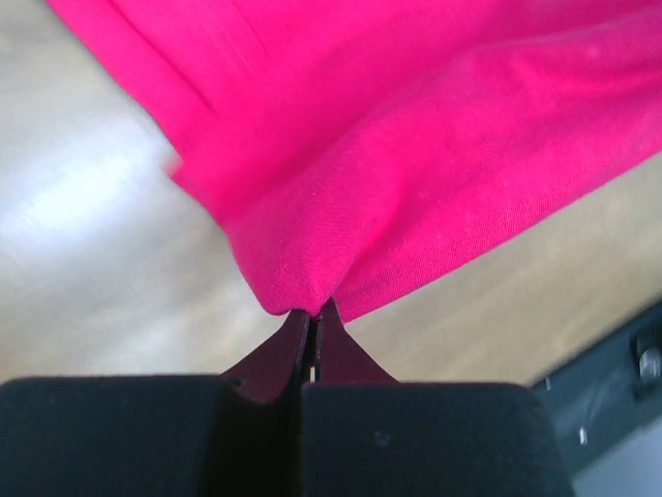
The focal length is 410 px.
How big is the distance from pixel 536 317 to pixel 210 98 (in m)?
0.31

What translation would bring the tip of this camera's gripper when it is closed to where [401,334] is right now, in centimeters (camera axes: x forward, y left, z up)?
(17.0, -6.0, -4.5)

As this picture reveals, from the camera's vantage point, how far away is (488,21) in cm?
25.7

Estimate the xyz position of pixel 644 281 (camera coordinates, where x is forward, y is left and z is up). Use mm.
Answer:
(384, -298, -26)

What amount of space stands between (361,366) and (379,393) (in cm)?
5.2

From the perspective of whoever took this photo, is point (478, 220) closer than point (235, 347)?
Yes

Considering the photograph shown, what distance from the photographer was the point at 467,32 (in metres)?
0.26

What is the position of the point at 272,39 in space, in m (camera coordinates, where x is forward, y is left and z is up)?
(0.240, 0.037, 0.128)

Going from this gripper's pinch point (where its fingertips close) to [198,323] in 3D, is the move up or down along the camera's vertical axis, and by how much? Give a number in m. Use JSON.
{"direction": "down", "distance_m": 0.028}

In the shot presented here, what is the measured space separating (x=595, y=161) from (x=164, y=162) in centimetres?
22.2

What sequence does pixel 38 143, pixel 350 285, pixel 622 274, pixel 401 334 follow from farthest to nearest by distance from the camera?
pixel 622 274 > pixel 401 334 > pixel 38 143 > pixel 350 285

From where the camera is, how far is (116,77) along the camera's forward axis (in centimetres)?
22.5

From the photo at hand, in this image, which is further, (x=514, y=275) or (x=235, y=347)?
(x=514, y=275)

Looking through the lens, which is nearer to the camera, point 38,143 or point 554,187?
point 554,187

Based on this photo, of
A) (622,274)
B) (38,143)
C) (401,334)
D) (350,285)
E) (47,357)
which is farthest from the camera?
(622,274)

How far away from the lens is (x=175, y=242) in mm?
257

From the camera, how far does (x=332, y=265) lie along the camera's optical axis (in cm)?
13.7

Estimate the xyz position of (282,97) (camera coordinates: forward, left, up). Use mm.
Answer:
(250, 31, 96)

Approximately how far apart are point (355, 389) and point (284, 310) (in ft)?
0.33

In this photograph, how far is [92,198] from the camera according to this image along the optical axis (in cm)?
23.8

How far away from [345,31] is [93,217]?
0.19m

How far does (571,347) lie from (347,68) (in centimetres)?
31.9

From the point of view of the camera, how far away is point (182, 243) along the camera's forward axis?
0.26 metres

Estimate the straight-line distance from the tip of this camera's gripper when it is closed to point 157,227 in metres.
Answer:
0.15

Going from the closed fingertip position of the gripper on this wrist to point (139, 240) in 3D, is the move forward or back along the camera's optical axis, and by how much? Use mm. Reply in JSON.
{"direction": "forward", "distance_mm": 101}

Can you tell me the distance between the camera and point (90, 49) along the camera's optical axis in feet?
0.72

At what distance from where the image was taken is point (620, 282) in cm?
37.5
